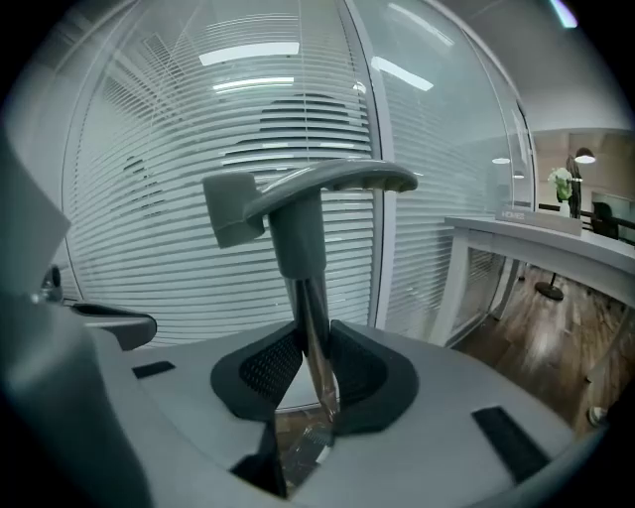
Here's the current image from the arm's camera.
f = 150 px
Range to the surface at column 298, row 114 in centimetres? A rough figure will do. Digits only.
23

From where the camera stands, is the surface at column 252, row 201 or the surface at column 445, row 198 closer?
surface at column 252, row 201

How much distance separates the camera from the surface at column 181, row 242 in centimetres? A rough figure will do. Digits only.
24

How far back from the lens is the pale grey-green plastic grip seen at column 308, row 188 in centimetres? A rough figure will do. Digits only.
6

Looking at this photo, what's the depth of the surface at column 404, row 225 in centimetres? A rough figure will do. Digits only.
33

